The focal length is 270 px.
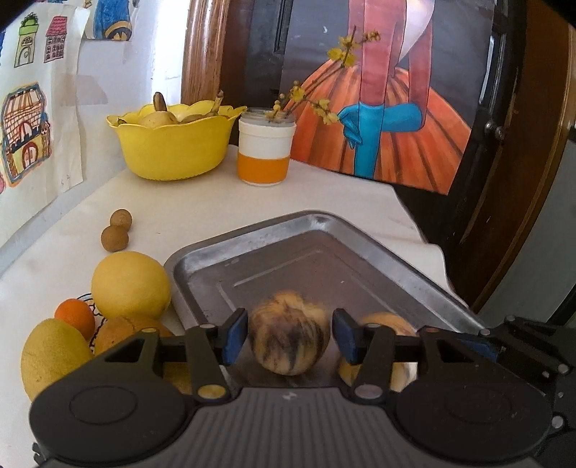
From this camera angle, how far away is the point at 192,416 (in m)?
0.05

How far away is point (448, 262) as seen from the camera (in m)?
0.92

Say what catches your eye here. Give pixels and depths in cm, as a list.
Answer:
- metal tray (313, 248): 27.1 cm
- white-orange jar (264, 151): 34.7 cm
- yellow bowl (172, 148): 29.9 cm
- dark-striped pepino melon (290, 342): 12.8 cm

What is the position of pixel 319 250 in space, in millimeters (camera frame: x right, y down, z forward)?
(30, 1, 270)

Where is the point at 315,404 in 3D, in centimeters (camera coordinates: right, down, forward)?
(0.6, 3.7, 5.5)

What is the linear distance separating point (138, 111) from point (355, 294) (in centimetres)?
46.2

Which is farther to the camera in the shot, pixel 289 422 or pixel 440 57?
pixel 440 57

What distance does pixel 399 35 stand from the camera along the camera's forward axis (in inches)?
19.06

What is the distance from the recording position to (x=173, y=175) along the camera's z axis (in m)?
0.34

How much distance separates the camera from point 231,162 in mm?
440

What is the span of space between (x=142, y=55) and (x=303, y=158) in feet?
1.65

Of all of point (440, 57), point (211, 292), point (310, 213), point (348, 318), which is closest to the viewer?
point (348, 318)

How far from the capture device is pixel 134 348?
79mm

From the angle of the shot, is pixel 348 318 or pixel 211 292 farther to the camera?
pixel 211 292

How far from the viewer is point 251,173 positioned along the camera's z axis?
368 mm

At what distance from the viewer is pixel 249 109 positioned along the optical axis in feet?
1.16

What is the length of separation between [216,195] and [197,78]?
0.855 ft

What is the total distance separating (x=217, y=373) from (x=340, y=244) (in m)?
0.23
